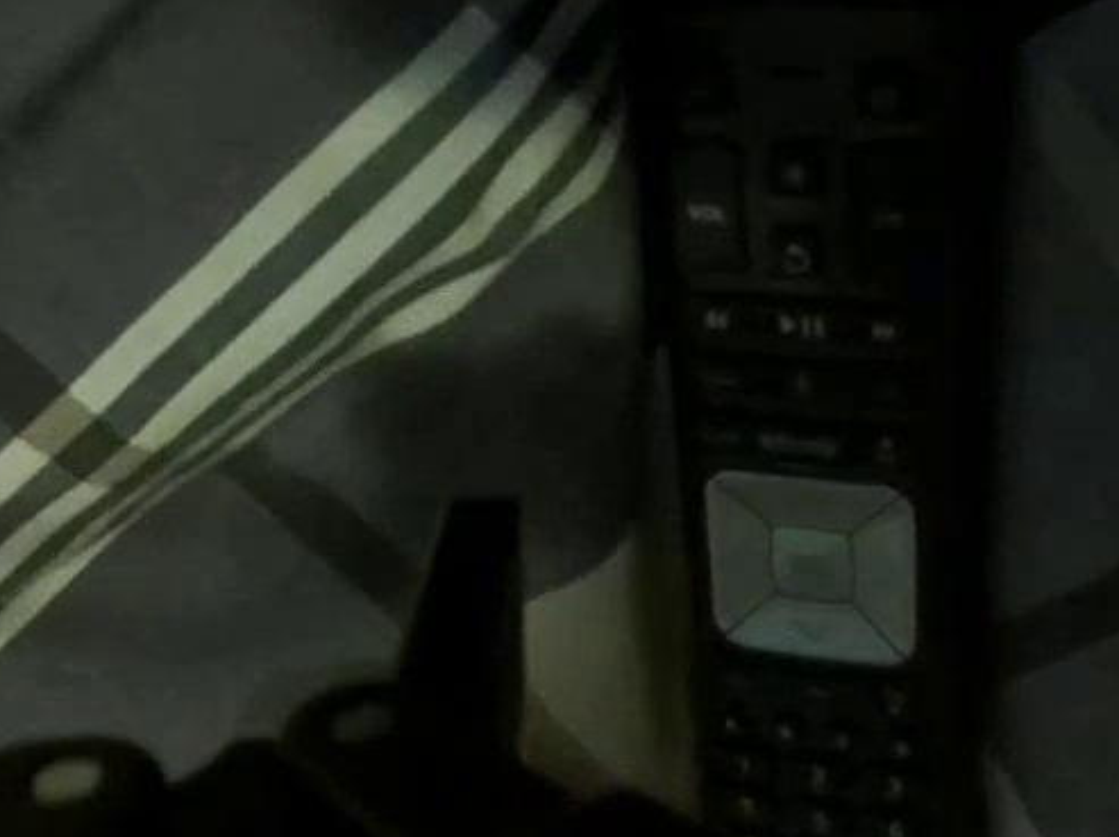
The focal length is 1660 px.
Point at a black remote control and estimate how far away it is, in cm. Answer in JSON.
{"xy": [820, 112], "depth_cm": 22.9}
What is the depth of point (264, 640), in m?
0.259
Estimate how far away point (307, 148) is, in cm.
21.0
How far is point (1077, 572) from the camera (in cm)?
25.4
